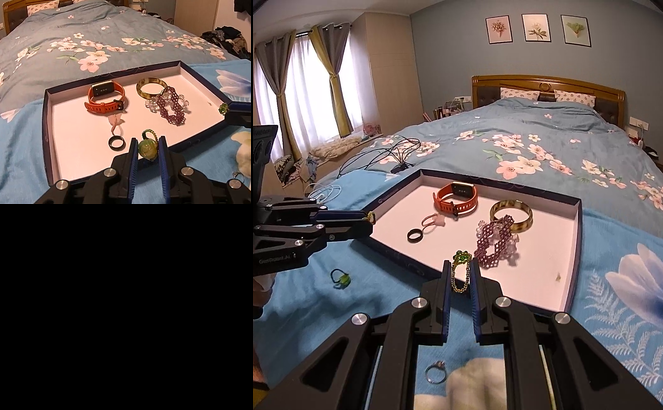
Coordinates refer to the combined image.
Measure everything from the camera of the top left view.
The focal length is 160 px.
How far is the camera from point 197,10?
1.80 metres

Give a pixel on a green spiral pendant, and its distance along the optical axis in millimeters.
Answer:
(147, 149), 117 millimeters

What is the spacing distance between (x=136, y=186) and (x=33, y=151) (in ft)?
0.52

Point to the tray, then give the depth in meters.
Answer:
[48, 136], 0.202 meters

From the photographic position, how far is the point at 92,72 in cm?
48.1

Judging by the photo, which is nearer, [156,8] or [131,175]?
[131,175]

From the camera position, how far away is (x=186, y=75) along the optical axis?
1.093ft

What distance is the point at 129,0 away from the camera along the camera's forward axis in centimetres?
198.2

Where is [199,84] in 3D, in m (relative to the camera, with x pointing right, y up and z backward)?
(0.152, 0.037, -0.301)

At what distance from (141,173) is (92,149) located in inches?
2.92

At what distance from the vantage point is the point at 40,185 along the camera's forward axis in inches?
6.36

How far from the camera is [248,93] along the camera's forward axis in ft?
0.96

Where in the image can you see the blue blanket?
(5, 167)

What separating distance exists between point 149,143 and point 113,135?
0.11 meters

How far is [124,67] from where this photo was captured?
0.51 meters

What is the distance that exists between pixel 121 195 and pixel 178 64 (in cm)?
33.1

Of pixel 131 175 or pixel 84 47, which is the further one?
pixel 84 47

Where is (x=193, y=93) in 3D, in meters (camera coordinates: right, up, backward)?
(0.135, 0.017, -0.296)

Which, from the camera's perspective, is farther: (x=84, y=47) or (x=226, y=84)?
(x=84, y=47)

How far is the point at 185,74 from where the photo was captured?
337 mm
